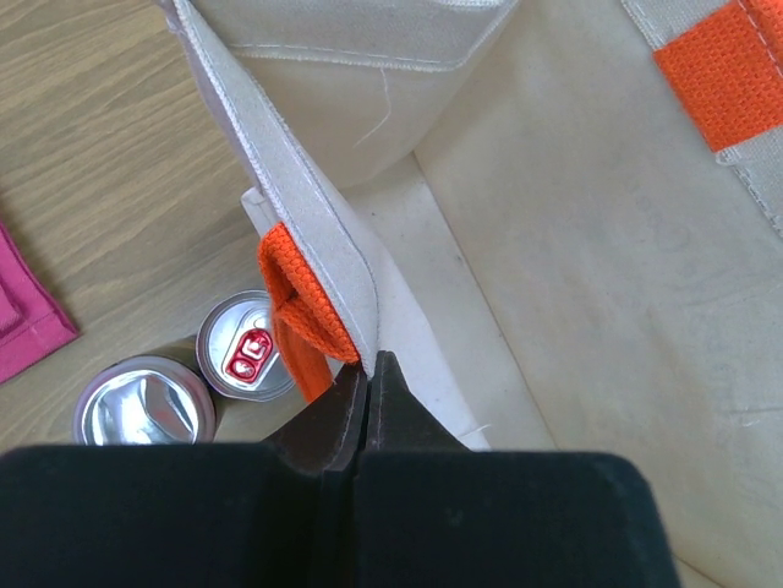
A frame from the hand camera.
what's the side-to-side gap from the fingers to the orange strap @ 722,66 Just about 11.1 centimetres right.
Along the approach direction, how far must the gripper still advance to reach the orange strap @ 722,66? Approximately 7.2 centimetres.
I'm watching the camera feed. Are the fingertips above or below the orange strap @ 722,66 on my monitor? In the frame, the fingertips are below the orange strap @ 722,66.
